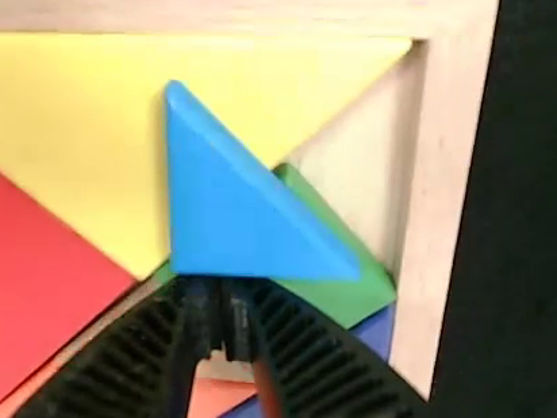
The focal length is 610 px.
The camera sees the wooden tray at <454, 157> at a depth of 11.5 cm.
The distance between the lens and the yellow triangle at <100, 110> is 11.2 cm.
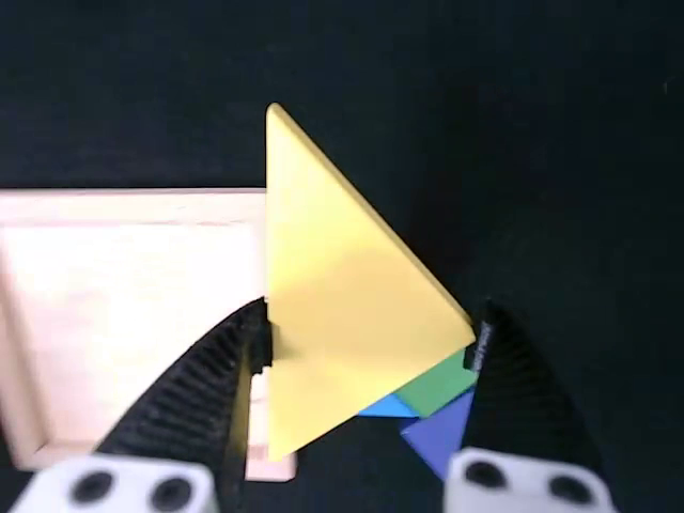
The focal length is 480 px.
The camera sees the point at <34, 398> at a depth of 20.3 cm.
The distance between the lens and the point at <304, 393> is 13.8 cm.
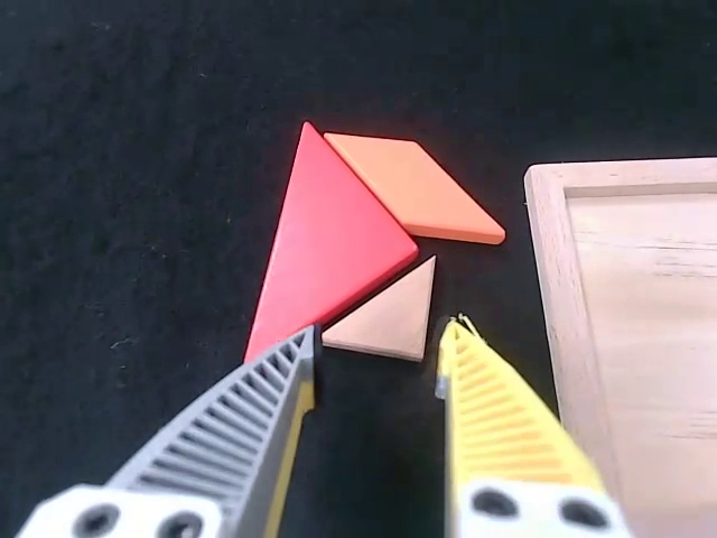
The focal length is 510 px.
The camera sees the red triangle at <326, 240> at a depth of 16.6 cm.
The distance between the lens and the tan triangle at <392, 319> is 15.6 cm.
